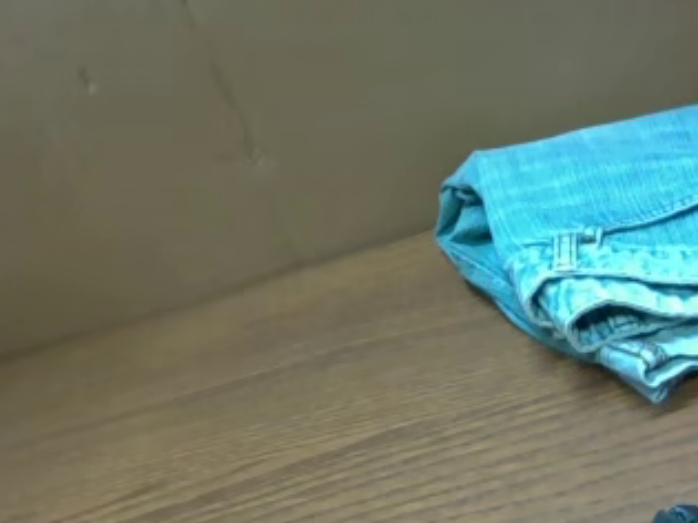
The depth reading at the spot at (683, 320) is 35.9 cm.
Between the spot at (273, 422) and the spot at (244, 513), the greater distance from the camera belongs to the spot at (273, 422).
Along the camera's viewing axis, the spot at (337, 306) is 56.6 cm out.
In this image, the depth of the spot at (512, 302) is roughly 44.8 cm.
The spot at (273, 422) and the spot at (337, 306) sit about 13.4 cm from each other.
